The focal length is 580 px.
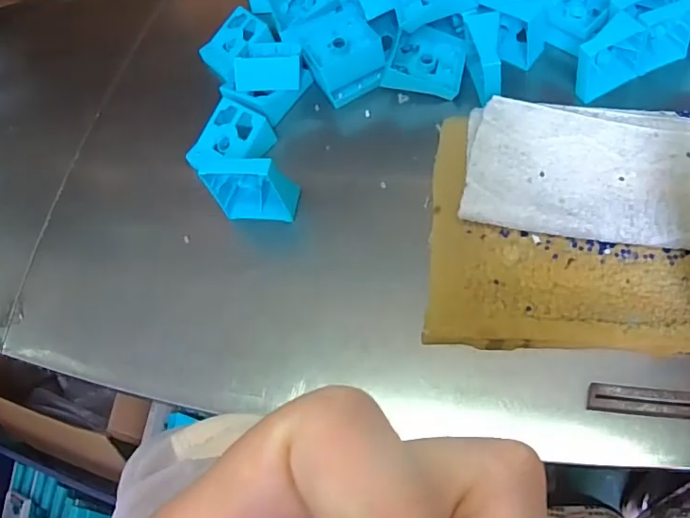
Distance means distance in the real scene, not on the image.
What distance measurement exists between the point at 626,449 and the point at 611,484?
0.78m

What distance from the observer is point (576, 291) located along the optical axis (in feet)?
1.65

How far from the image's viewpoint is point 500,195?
536 millimetres

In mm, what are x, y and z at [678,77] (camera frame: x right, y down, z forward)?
(423, -236, 633)

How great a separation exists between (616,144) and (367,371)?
336mm

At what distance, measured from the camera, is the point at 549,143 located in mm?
553

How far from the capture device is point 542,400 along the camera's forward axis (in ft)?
1.57

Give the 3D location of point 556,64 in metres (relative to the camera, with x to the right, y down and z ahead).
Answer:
(0.259, -0.245, 0.663)

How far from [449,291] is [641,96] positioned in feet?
1.24

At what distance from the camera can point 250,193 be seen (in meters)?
0.64

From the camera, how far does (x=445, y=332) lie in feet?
1.69

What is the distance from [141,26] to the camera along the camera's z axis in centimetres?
90.8

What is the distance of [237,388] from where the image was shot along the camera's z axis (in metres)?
0.56

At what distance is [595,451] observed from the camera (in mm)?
441

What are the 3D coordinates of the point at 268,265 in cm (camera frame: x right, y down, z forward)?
(-8.3, 0.7, 62.1)

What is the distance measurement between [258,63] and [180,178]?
0.565ft

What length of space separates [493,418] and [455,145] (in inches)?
11.17
